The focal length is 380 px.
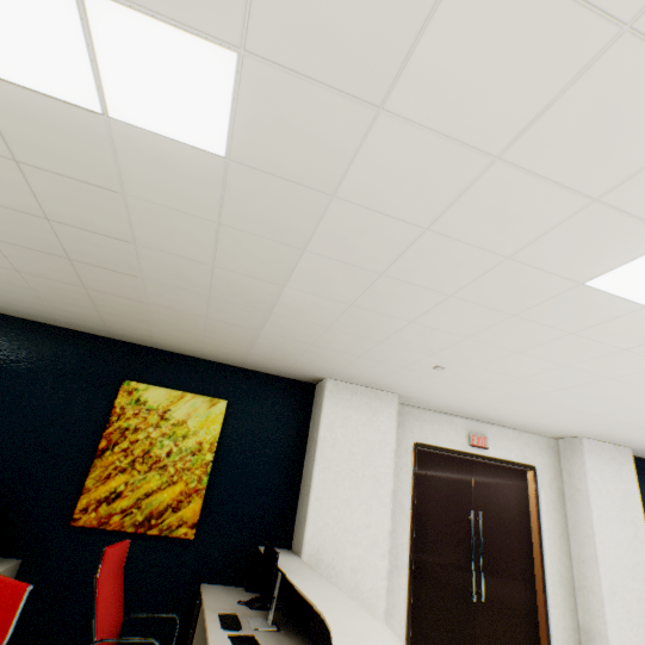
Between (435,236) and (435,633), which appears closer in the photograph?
(435,236)

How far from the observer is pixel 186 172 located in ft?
5.85

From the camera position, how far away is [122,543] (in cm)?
298

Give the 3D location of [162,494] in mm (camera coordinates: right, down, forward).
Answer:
(-1677, 1799, 4056)

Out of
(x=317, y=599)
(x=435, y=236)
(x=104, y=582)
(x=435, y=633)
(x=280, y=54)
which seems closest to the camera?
(x=280, y=54)

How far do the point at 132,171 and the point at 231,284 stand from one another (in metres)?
1.07

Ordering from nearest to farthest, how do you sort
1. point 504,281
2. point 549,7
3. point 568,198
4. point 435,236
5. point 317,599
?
point 549,7 < point 568,198 < point 435,236 < point 504,281 < point 317,599

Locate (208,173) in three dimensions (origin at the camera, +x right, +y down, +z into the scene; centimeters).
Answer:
(-53, -70, 177)

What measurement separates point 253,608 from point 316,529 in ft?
3.08

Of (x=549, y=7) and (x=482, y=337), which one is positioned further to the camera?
(x=482, y=337)

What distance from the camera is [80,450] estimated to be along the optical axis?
4.00m

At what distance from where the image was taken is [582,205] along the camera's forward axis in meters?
1.63

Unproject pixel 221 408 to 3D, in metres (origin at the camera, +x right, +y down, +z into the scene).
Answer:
(-1.19, 1.01, 4.53)

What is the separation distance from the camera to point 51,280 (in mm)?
3174

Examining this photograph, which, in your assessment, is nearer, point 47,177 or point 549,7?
point 549,7

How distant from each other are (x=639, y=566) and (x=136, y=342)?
23.5ft

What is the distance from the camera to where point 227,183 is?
181 centimetres

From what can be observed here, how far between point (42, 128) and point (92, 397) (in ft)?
10.8

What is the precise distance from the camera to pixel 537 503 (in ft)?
17.9

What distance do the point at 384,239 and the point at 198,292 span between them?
1.62m

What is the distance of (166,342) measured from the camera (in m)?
4.31

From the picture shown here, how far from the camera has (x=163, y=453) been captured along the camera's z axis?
4.19 m

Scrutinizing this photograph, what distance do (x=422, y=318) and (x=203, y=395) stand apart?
114 inches
